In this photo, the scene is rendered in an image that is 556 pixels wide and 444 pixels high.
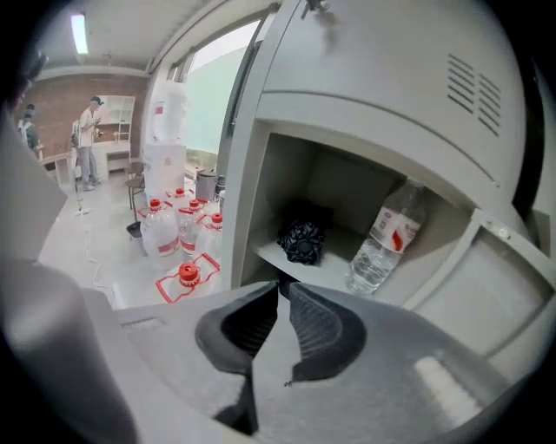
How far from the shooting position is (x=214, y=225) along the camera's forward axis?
686mm

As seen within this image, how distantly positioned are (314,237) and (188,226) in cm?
82.1

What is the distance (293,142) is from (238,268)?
0.30 metres

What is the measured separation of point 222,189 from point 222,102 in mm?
939

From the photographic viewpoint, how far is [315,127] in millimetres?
99

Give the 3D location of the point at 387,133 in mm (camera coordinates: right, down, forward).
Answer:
(83, -66, 73)

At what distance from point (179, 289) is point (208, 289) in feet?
0.34

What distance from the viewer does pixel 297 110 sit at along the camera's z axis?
0.10 metres

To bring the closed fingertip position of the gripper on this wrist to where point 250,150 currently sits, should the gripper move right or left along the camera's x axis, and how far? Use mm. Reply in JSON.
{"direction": "left", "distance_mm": 26}

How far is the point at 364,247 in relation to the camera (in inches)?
8.38

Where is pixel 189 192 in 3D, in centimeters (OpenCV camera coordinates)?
(-83.4, -24.9, 107.5)

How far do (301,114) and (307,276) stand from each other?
240 mm

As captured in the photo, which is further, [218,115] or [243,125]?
[218,115]

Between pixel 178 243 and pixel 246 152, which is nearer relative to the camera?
pixel 246 152

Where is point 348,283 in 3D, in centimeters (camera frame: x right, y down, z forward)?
(13.4, 12.5, 22.3)

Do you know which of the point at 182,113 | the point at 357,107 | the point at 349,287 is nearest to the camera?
the point at 357,107

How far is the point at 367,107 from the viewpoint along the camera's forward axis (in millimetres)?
74

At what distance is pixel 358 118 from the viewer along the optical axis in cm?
8.0

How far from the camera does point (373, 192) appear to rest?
0.40 metres

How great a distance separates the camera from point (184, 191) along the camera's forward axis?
989mm

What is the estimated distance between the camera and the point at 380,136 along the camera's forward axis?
7.7cm

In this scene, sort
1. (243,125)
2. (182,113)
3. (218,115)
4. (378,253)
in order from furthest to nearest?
1. (218,115)
2. (182,113)
3. (378,253)
4. (243,125)

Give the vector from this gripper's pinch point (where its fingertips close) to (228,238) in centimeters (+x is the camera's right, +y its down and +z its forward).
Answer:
(-7.6, -2.1, 10.0)

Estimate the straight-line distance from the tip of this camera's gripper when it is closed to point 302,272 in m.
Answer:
0.14

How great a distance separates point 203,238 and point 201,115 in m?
1.61

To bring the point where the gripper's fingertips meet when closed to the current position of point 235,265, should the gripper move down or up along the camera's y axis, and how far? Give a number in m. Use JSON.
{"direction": "down", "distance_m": 0.040}

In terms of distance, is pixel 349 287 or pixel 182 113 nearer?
pixel 349 287
